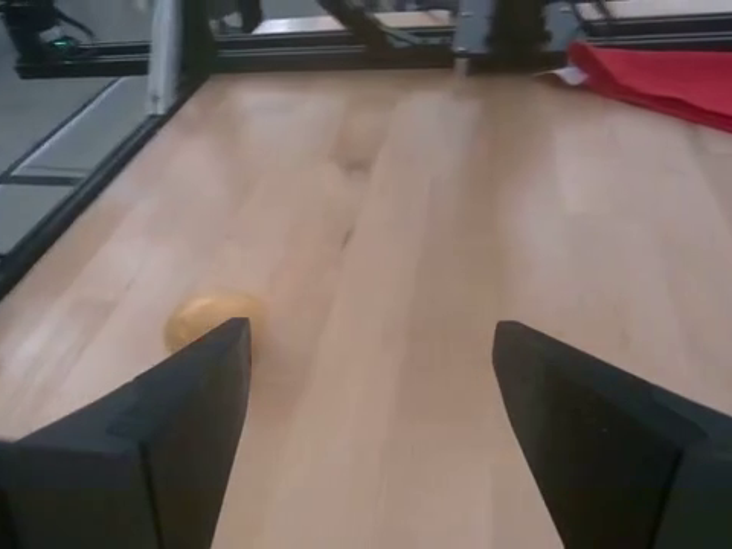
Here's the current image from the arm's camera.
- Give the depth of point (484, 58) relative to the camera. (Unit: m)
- 0.518 m or so.
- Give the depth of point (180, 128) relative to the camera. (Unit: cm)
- It's 49.5 cm away.
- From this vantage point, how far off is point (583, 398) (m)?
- It's about 0.078 m away.
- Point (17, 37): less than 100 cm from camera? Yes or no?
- Yes
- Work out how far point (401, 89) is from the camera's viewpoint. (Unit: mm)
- Looks like 513 mm.
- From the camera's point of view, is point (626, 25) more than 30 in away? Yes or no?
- No
